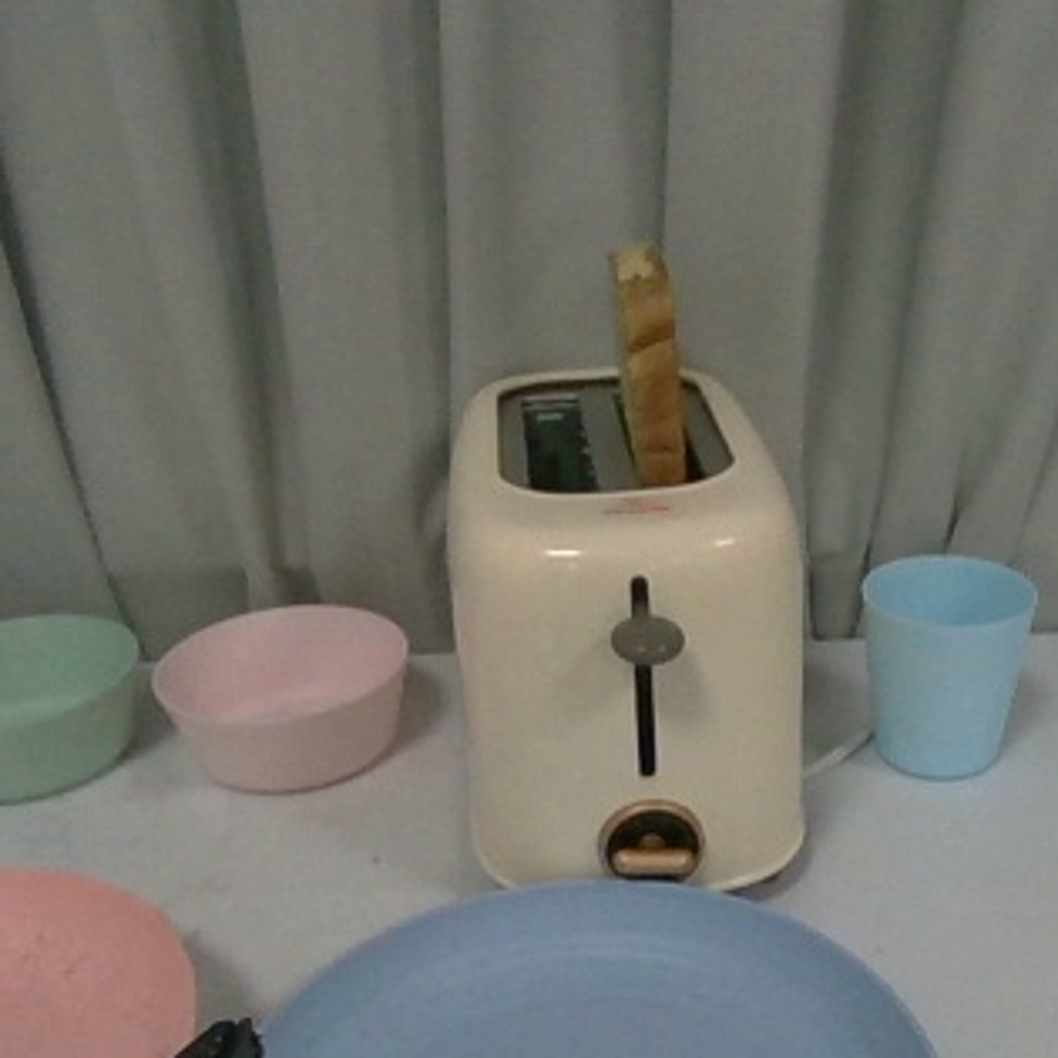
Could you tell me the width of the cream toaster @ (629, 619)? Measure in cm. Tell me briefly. Side to side, the width of the cream toaster @ (629, 619) is about 12.9 centimetres.
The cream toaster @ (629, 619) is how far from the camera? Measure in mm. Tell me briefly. The distance from the camera to the cream toaster @ (629, 619) is 461 millimetres.
